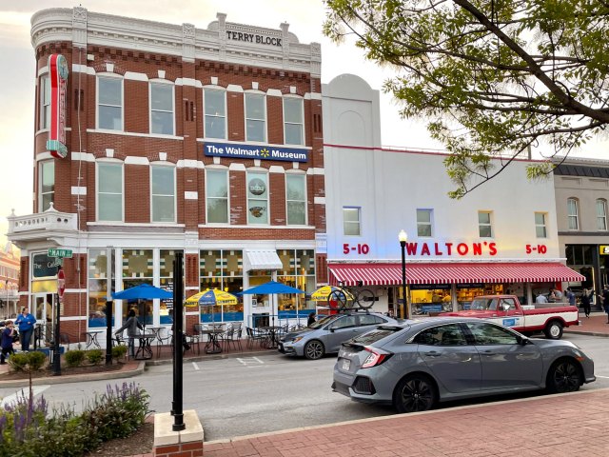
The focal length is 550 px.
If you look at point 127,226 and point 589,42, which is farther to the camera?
point 127,226

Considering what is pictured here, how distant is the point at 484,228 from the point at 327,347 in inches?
617

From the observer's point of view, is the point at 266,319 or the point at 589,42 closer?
the point at 589,42

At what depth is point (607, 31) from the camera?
7145mm

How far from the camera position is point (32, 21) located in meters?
23.0

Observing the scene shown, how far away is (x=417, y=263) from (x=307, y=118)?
8853 mm

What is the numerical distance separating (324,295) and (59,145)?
11.8 metres

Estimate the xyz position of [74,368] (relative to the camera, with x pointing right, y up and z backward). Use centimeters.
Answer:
(-661, -404, -1577)

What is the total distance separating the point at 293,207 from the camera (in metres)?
25.7

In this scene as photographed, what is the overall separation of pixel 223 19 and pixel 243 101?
388cm

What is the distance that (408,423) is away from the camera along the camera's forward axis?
24.5 ft

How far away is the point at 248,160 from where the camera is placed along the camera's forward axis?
25.0 m

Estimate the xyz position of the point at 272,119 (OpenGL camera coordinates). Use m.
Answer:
(-1.50, 5.11, -25.72)

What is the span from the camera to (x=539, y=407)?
26.5 feet

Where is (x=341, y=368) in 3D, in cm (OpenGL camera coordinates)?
(62, -237, -924)

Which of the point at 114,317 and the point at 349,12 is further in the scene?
the point at 114,317

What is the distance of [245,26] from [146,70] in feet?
17.0

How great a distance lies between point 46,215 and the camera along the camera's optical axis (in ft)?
68.9

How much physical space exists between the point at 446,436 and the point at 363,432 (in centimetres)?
104

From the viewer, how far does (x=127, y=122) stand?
23359mm

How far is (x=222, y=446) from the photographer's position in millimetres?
6707
